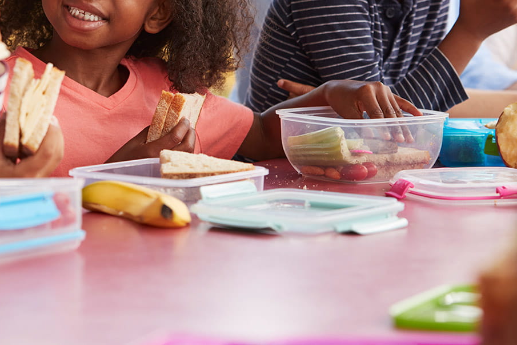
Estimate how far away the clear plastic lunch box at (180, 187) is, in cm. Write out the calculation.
Edge pixels: (69, 173), (263, 188)
Physical size ~ 17.0 cm
Size in the image = sqrt((263 - 69)**2 + (188 - 173)**2) = 195 px
Focal length ~ 1750 px
Depth = focal length * physical size / size in the image = 1750 * 17.0 / 195 = 152.6 cm
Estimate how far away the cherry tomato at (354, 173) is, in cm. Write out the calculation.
Edge pixels: (340, 174), (368, 171)
Physical size ~ 2.6 cm
Size in the image = sqrt((368 - 340)**2 + (174 - 171)**2) = 28 px
Depth = focal length * physical size / size in the image = 1750 * 2.6 / 28 = 162.5 cm
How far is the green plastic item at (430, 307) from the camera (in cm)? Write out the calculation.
Edge pixels: (390, 311), (482, 311)
Physical size ~ 6.5 cm
Size in the image = 482 - 390 = 92 px
Depth = focal length * physical size / size in the image = 1750 * 6.5 / 92 = 123.6 cm
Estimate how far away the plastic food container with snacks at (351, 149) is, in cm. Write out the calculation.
Edge pixels: (281, 141), (441, 146)
Physical size ~ 15.3 cm
Size in the image = sqrt((441 - 281)**2 + (146 - 141)**2) = 160 px
Depth = focal length * physical size / size in the image = 1750 * 15.3 / 160 = 167.3 cm
